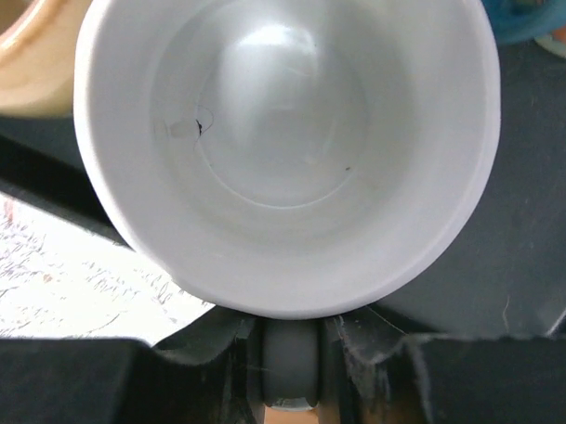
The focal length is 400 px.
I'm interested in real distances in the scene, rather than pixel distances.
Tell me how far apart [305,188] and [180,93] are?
1.85 inches

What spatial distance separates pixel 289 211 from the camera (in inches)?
4.94

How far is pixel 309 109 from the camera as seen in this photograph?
129mm

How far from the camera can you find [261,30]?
4.80 inches

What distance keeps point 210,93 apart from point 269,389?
86 mm

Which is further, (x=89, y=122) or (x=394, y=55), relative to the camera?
(x=394, y=55)

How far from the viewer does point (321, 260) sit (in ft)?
0.33

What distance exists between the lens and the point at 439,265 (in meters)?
0.19

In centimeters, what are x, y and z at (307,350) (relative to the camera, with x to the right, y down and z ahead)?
(0.6, 3.4, 9.8)

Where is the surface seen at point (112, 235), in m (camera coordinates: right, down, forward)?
(-0.072, 0.010, 0.171)

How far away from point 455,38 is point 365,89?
38 mm

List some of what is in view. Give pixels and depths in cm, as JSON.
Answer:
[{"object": "white cup", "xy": [286, 140], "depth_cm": 13.1}, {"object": "black tray", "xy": [501, 224], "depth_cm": 18.4}]

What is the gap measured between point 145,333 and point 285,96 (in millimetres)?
147

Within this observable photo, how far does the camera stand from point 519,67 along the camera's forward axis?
168 millimetres

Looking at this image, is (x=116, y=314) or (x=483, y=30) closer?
(x=483, y=30)

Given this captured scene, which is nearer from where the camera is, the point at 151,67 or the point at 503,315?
the point at 151,67

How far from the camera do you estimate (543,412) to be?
1.14 inches

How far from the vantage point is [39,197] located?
169 millimetres
